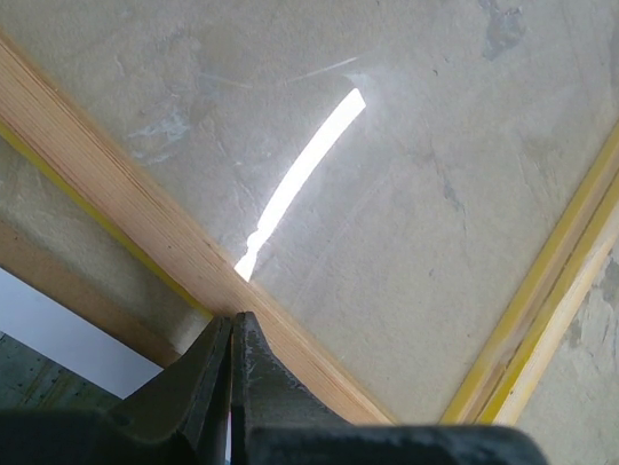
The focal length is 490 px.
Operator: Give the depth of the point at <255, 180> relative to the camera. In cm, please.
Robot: 17.1 cm
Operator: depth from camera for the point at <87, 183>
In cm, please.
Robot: 13.5 cm
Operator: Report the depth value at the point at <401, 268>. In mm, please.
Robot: 212 mm
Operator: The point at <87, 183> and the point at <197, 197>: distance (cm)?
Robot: 3.6 cm
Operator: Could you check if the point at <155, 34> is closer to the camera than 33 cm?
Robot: Yes
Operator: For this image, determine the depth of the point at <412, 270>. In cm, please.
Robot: 21.5 cm
